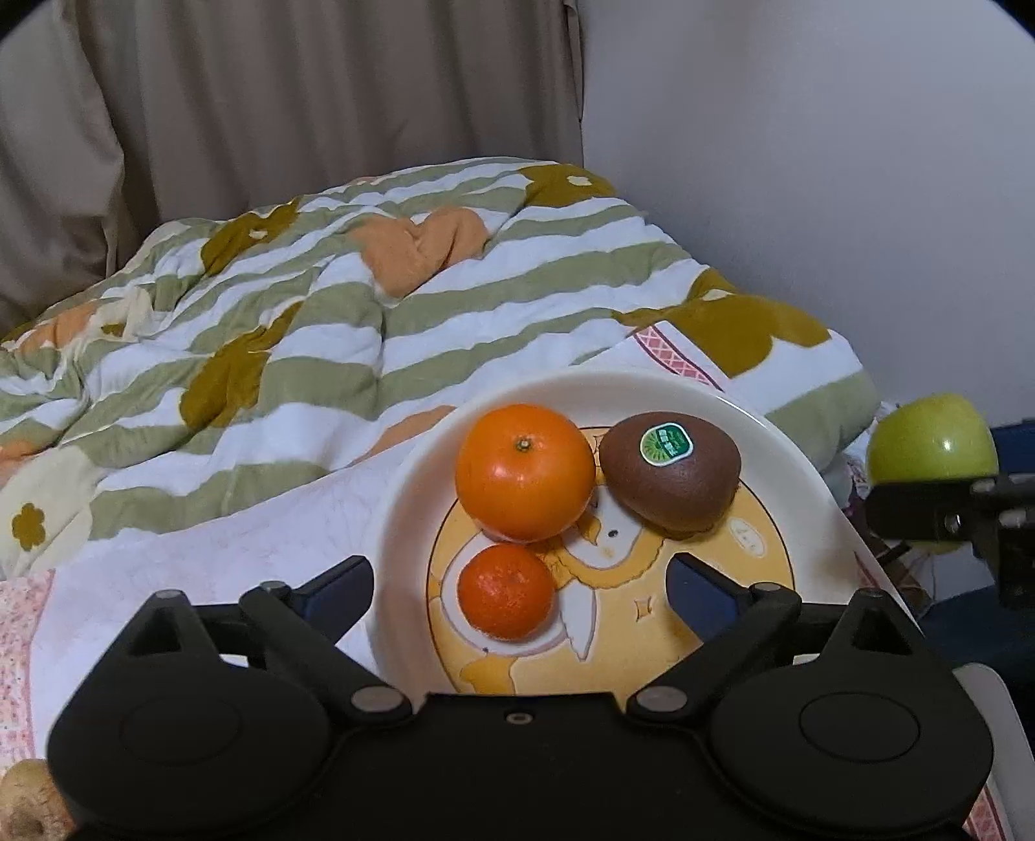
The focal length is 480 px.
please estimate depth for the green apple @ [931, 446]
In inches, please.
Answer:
Somewhere near 4.1 in.
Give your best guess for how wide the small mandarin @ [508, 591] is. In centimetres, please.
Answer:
About 3.7 cm, judging by the image.
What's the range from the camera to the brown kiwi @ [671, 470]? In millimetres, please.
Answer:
Approximately 184 mm.
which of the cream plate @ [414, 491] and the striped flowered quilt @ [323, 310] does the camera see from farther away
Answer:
The striped flowered quilt is deeper.
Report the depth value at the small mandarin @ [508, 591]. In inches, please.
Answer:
It's roughly 6.5 in from the lens.
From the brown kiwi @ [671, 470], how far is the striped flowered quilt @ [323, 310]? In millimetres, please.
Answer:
About 525 mm.
